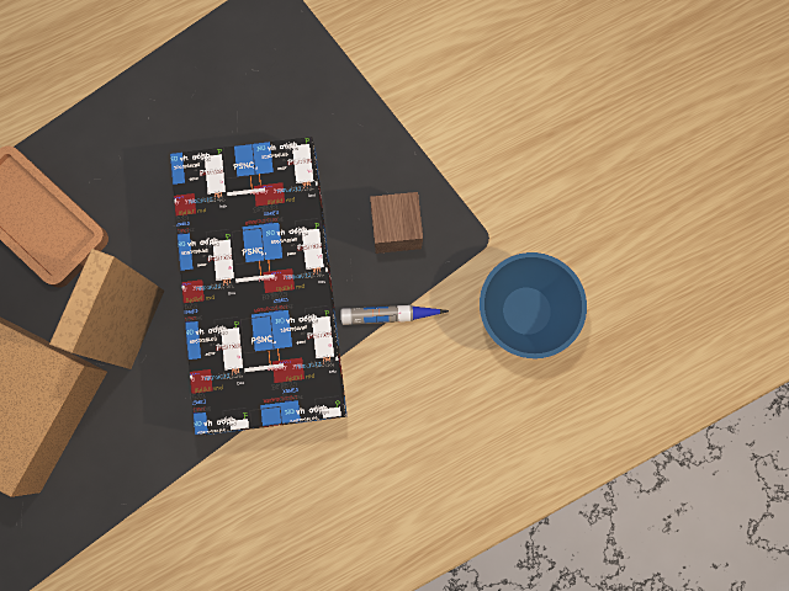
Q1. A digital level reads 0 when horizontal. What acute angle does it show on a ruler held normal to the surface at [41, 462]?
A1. 0 degrees

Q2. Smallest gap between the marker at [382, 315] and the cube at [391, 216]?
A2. 5.0 cm

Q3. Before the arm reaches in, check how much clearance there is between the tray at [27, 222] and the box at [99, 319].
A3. 5.2 cm

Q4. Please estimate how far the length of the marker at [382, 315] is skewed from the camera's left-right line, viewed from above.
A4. 3 degrees

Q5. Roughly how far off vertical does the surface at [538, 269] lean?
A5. 31 degrees

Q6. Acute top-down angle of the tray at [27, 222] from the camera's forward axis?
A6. 50 degrees

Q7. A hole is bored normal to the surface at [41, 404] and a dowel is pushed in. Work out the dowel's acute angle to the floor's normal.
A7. 0 degrees

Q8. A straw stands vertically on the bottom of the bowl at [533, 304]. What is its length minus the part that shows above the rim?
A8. 3.4 cm

